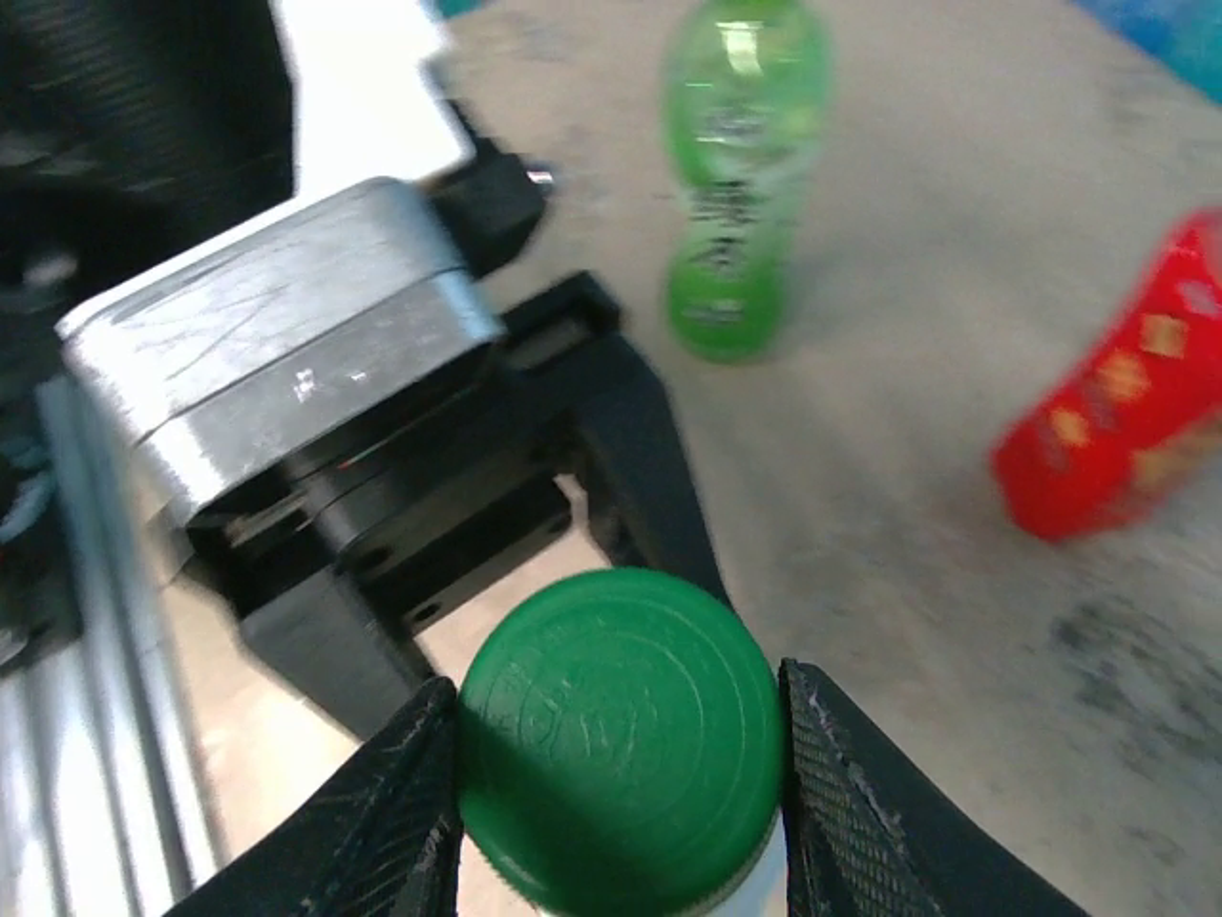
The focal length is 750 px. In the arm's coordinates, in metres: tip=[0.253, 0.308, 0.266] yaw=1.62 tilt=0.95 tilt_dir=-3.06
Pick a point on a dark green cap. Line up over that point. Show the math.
Dark green cap: at (621, 740)
Where the gripper would land: (622, 709)
Error right in the image ≈ 0.000 m
Error up in the image ≈ -0.005 m
Image right, in the arm's axes = (cos(yaw), sin(yaw)) = (cos(1.62), sin(1.62)) = (-0.049, 0.999)
Image up, in the arm's axes = (-sin(yaw), cos(yaw)) = (-0.999, -0.049)
Move = error right × image right + error up × image up = 0.000 × (-0.049, 0.999) + (-0.005) × (-0.999, -0.049) = (0.005, 0.000) m
Target = tip + move = (0.253, 0.308) + (0.005, 0.000) = (0.258, 0.308) m
Distance to move = √(0.005² + 0.000²) = 0.005 m
Lined up to begin with (within 0.02 m)? 0.005 < 0.02, so yes
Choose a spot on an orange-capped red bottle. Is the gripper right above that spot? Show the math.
Orange-capped red bottle: at (1131, 425)
Where the gripper would land: (622, 709)
Error right in the image ≈ 0.181 m
Error up in the image ≈ 0.120 m
Image right, in the arm's axes = (cos(yaw), sin(yaw)) = (cos(1.62), sin(1.62)) = (-0.049, 0.999)
Image up, in the arm's axes = (-sin(yaw), cos(yaw)) = (-0.999, -0.049)
Move = error right × image right + error up × image up = 0.181 × (-0.049, 0.999) + 0.120 × (-0.999, -0.049) = (-0.129, 0.175) m
Target = tip + move = (0.253, 0.308) + (-0.129, 0.175) = (0.124, 0.483) m
Distance to move = √((-0.129)² + 0.175²) = 0.217 m
Lined up (within 0.02 m)? 0.217 ≥ 0.02, so no
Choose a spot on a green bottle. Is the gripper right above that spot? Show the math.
Green bottle: at (749, 67)
Where the gripper would land: (622, 709)
Error right in the image ≈ 0.042 m
Error up in the image ≈ 0.229 m
Image right, in the arm's axes = (cos(yaw), sin(yaw)) = (cos(1.62), sin(1.62)) = (-0.049, 0.999)
Image up, in the arm's axes = (-sin(yaw), cos(yaw)) = (-0.999, -0.049)
Move = error right × image right + error up × image up = 0.042 × (-0.049, 0.999) + 0.229 × (-0.999, -0.049) = (-0.231, 0.031) m
Target = tip + move = (0.253, 0.308) + (-0.231, 0.031) = (0.022, 0.339) m
Distance to move = √((-0.231)² + 0.031²) = 0.233 m
Lined up (within 0.02 m)? 0.233 ≥ 0.02, so no
